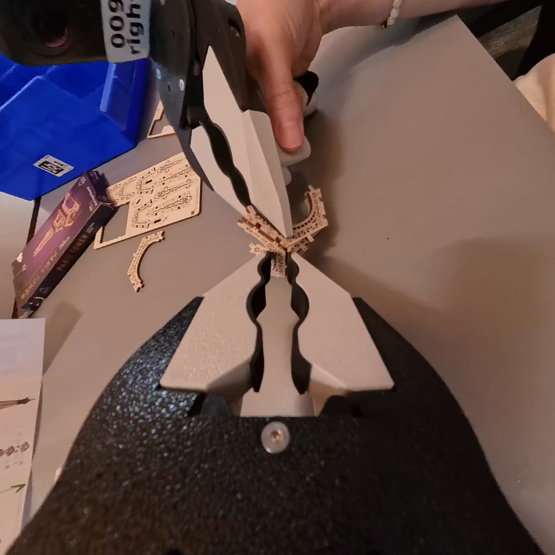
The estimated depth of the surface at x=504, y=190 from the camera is 14.0 cm.
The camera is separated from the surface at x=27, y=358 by 25.3 cm.
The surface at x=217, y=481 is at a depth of 4.4 cm.
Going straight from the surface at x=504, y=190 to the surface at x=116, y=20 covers 24.7 cm.
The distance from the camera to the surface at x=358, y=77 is 20.3 cm.
